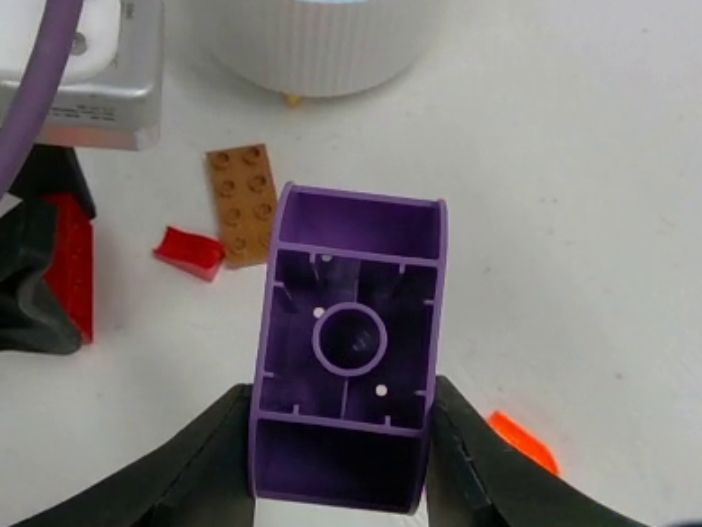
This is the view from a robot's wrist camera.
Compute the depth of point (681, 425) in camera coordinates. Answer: About 35.5 cm
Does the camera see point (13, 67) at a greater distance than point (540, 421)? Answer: No
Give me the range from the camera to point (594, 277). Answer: About 38.0 cm
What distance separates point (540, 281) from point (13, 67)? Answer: About 27.5 cm
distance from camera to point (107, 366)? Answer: About 33.9 cm
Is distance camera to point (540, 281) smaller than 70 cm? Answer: Yes
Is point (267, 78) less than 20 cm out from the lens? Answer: No
